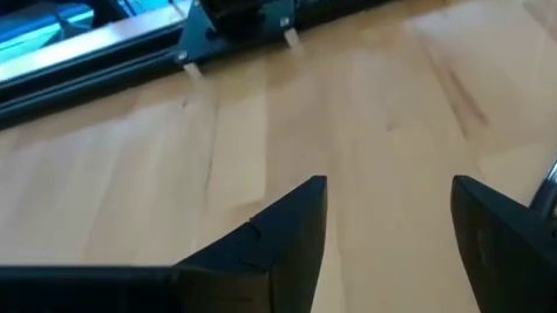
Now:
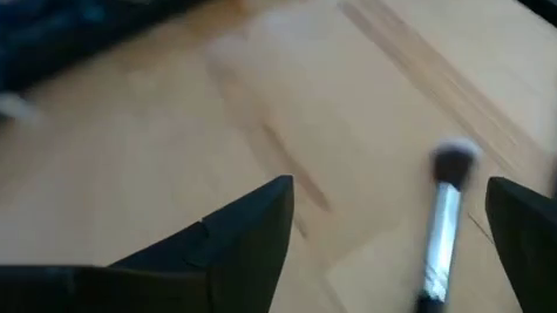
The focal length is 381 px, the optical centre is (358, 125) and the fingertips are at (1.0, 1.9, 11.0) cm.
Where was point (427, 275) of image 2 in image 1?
[553, 170]
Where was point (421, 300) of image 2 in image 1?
[544, 183]
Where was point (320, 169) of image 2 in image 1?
[485, 99]
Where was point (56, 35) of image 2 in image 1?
out of view
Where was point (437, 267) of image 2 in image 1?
out of view
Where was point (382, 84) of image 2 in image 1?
[546, 58]
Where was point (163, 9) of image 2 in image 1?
out of view
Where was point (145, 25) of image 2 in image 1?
[381, 0]
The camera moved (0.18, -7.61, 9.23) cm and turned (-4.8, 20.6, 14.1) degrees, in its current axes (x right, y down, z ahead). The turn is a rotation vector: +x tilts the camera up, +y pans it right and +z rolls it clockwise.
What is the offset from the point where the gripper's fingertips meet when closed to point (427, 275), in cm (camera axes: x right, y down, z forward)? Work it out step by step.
Match in image 1: (553, 170)
Lens distortion: small
Corrected for the turn = (553, 170) rotated by (4.8, -20.6, -14.1) degrees = (403, 107)
Disparity in y = 107 − 275 = -168 px
Pixels from centre = 107 − 125 = -18 px
Depth = (focal length × move down − pixels from centre × move ahead) / disparity = (381 × (-7.61) − (-18) × 9.23) / (-168) = (-2899.41 − (-166.14)) / (-168) = -2733.27 / (-168) = 16.3 cm
Right of the camera = (x − centre x) × depth / focal length = (427 − 358) × 16.3 / 381 = 3.0 cm
Down from the camera = (y − centre y) × depth / focal length = (275 − 125) × 16.3 / 381 = 6.4 cm
Offset = (right, down, depth) − fingertips = (3.0, 6.4, 16.3) − (1.0, 1.9, 11.0) = (2.0, 4.5, 5.3) cm
Would the fingertips close on that exact spot? no
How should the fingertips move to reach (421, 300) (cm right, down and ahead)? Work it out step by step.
Match in image 1: (544, 183)
Lens distortion: small
Corrected for the turn = (544, 183) rotated by (4.8, -20.6, -14.1) degrees = (398, 120)
Disparity in y = 120 − 300 = -180 px
Pixels from centre = 120 − 125 = -5 px
Depth = (focal length × move down − pixels from centre × move ahead) / disparity = (381 × (-7.61) − (-5) × 9.23) / (-180) = (-2899.41 − (-46.15)) / (-180) = -2853.26 / (-180) = 15.9 cm
Right of the camera = (x − centre x) × depth / focal length = (421 − 358) × 15.9 / 381 = 2.6 cm
Down from the camera = (y − centre y) × depth / focal length = (300 − 125) × 15.9 / 381 = 7.3 cm
Offset = (right, down, depth) − fingertips = (2.6, 7.3, 15.9) − (1.0, 1.9, 11.0) = (1.6, 5.4, 4.9) cm
Would the fingertips close on that exact spot? no
